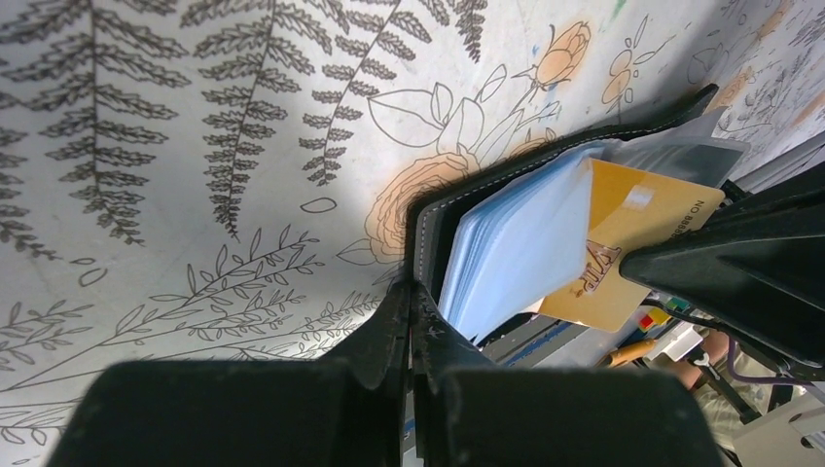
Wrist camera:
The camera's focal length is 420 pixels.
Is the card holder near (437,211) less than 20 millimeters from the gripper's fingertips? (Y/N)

N

